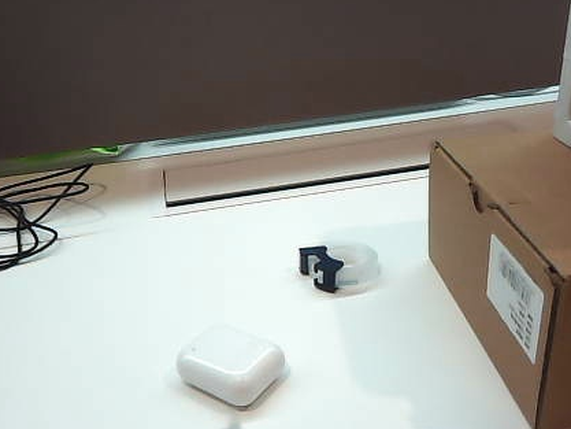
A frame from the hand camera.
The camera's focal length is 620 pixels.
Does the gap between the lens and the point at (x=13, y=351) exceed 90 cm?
No

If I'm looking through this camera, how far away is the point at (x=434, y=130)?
69.5 cm

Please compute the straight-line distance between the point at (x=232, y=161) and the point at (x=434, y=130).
22.8 cm

